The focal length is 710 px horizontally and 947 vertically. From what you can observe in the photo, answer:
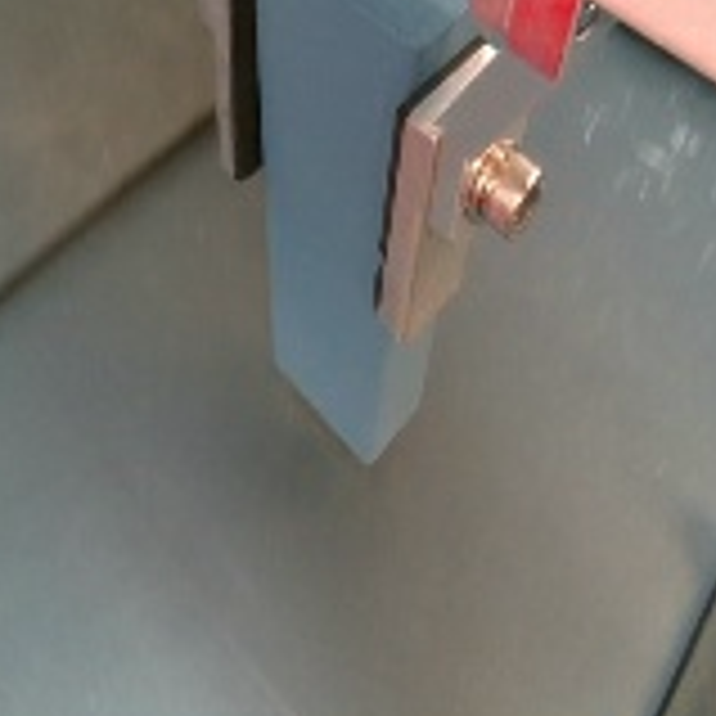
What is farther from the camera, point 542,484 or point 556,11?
point 542,484

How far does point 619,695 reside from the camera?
19.0 cm

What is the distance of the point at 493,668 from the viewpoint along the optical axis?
190 millimetres

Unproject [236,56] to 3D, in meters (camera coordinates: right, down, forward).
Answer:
(-0.024, -0.045, 0.137)

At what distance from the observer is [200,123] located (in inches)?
10.42

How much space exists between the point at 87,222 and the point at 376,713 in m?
0.156

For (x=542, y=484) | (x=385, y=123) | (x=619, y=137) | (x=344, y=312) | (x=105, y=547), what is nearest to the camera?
(x=385, y=123)

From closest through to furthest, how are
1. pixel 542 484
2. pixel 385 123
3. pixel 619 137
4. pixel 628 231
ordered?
1. pixel 385 123
2. pixel 542 484
3. pixel 628 231
4. pixel 619 137

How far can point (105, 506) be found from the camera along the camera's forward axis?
0.657 feet

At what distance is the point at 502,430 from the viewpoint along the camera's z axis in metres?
0.222

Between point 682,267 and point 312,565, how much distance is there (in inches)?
6.07

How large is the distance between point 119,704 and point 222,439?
6.4 centimetres

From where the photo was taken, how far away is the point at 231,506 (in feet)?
0.668

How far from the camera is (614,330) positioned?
243 mm

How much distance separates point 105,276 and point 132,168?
0.033 meters

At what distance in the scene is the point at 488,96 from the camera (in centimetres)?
11.4

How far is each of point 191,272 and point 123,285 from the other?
23 millimetres

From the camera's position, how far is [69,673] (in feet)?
0.588

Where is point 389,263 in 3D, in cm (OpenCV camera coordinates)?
(0.6, -1.3, 13.4)

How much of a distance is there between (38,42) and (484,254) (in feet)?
0.530

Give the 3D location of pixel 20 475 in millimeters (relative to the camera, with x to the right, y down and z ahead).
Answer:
(-101, 26, 202)

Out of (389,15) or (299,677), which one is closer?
(389,15)
